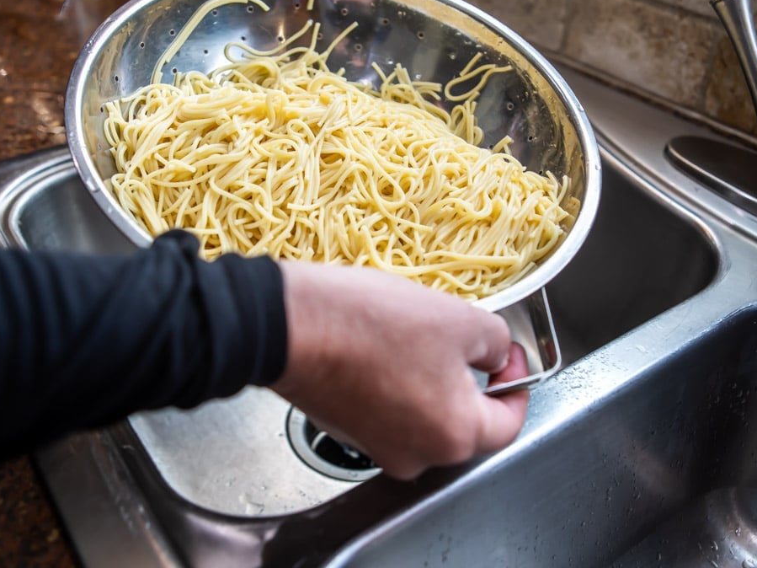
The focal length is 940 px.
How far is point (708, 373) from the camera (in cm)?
49.4
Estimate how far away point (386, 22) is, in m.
0.555
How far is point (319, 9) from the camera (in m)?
0.557
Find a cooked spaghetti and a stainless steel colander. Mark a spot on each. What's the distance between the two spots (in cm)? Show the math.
Cooked spaghetti: pixel (331, 168), depth ≈ 51.6 cm
Stainless steel colander: pixel (376, 36), depth ≈ 56.4 cm
Gap across the image ≈ 8.7 cm
Depth gap = 56.4 − 51.6 = 4.8 cm
Straight-line distance = √(gap across the image² + depth gap²) = √(8.7² + 4.8²) = 9.9 cm
